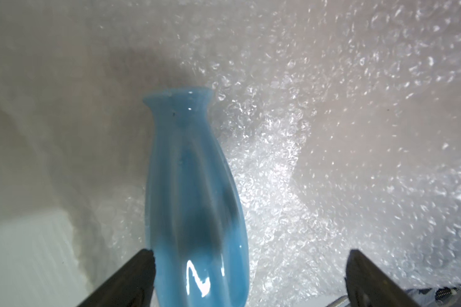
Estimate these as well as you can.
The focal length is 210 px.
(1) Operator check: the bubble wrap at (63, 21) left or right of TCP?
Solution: Left, I think.
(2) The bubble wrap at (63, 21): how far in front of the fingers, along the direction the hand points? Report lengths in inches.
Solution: Looks like 2.2 inches.
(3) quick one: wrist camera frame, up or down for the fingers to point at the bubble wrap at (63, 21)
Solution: Move up in the image.
